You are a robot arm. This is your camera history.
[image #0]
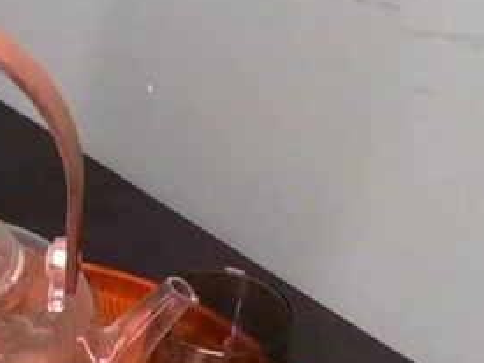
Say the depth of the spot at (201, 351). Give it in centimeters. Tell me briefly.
Around 29.4 centimeters.
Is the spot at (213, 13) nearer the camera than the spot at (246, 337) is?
No.
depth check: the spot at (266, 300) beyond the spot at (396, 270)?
No.
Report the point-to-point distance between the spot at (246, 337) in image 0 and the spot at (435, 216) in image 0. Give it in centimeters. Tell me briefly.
Estimated: 12.5 centimeters.
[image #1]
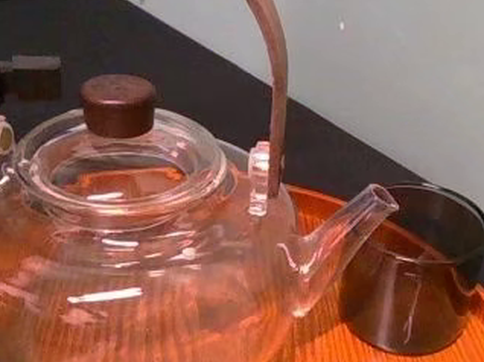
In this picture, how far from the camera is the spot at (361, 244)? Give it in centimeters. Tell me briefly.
Close to 25.6 centimeters.
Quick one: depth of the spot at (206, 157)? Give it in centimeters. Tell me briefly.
25.1 centimeters or so.
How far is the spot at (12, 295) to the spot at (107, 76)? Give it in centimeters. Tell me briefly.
About 8.9 centimeters, straight-line.
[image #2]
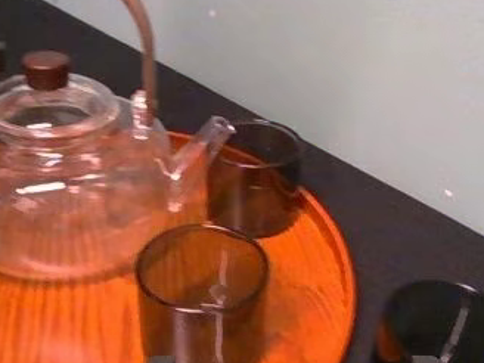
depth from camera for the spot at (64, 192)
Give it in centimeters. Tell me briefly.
33.1 centimeters or so.
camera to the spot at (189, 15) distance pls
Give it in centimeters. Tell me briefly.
About 63.9 centimeters from the camera.
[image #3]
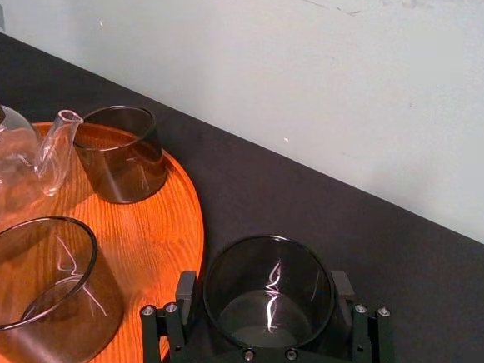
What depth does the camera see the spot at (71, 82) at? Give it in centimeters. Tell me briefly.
Roughly 50.8 centimeters from the viewpoint.
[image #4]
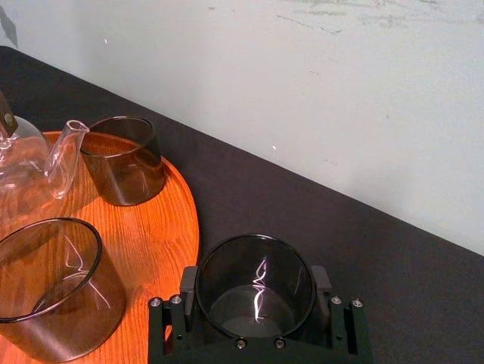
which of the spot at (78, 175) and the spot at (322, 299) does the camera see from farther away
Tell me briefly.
It would be the spot at (78, 175).
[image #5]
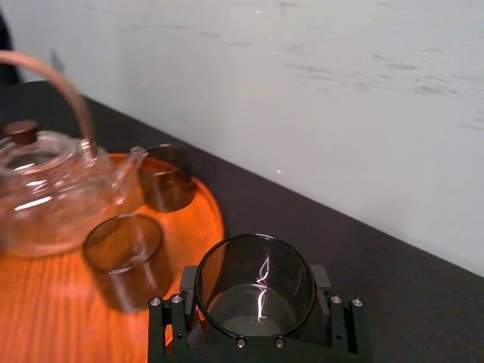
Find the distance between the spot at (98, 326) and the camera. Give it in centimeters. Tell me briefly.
25.2 centimeters from the camera.
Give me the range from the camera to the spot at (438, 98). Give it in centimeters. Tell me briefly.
Close to 27.2 centimeters.
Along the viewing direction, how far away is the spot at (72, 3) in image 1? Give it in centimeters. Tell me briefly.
Around 80.4 centimeters.
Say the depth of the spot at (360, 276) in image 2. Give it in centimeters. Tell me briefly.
38.4 centimeters.
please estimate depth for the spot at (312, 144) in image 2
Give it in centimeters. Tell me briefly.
Estimated at 55.5 centimeters.
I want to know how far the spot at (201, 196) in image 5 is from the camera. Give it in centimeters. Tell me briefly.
The depth is 39.3 centimeters.
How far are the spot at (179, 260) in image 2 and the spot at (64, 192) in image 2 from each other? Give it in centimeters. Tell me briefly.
That's roughly 7.7 centimeters.
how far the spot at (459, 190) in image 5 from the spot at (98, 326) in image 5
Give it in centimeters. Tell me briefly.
Somewhere around 36.3 centimeters.
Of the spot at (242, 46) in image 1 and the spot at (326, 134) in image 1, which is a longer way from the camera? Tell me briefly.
The spot at (242, 46) in image 1.
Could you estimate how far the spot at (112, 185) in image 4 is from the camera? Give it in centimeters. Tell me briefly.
27.3 centimeters.
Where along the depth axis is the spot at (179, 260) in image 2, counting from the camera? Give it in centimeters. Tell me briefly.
Roughly 31.4 centimeters from the viewpoint.
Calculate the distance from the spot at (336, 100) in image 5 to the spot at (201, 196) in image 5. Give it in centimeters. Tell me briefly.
Just about 20.2 centimeters.
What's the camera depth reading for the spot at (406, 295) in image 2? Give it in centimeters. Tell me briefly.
The depth is 28.7 centimeters.
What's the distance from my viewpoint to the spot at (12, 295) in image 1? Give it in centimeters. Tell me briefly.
Around 23.0 centimeters.
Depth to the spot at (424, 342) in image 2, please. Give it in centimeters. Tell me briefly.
Somewhere near 30.9 centimeters.
